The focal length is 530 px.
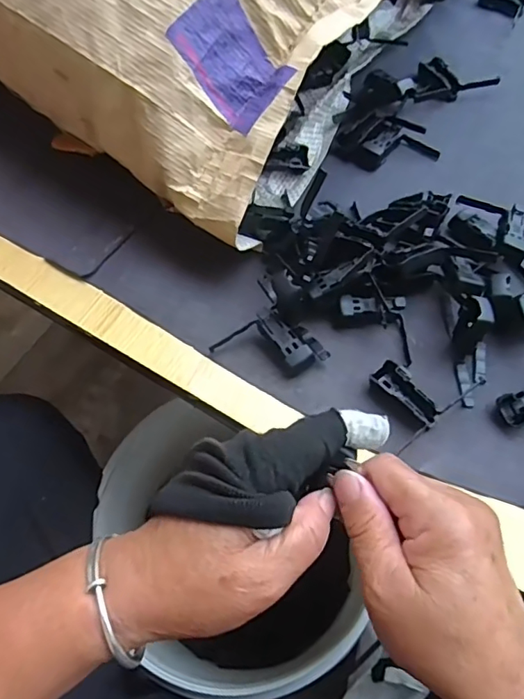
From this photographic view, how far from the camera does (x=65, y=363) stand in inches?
36.53

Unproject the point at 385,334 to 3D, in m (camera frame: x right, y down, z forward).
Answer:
(0.086, -0.010, 0.367)

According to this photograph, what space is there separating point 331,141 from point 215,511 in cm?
35.3

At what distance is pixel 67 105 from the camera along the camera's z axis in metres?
0.384

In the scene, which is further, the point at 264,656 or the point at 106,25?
the point at 264,656

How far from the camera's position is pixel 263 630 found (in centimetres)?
56.9

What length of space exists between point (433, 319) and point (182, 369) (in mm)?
180

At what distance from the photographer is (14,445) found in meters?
0.435

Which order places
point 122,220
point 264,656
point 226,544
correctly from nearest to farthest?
point 226,544 → point 122,220 → point 264,656

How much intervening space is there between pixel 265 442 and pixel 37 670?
138 millimetres

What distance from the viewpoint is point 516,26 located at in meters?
0.531

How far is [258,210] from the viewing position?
0.388 meters

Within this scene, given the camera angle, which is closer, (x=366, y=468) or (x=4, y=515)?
(x=366, y=468)

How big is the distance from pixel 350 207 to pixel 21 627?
351 mm

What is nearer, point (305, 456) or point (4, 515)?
point (305, 456)

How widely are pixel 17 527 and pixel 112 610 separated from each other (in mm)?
232

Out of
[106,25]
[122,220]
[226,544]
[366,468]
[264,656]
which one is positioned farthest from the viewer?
[264,656]

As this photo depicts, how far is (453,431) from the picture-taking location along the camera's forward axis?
0.333m

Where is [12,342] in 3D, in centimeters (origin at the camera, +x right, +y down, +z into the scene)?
(-42.4, -1.2, 89.5)

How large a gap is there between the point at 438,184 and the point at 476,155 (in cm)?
4.7

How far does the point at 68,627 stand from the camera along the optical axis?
0.227 meters

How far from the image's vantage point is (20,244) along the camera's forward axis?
1.352ft

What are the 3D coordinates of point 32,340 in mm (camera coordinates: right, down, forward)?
(-406, -17, 934)
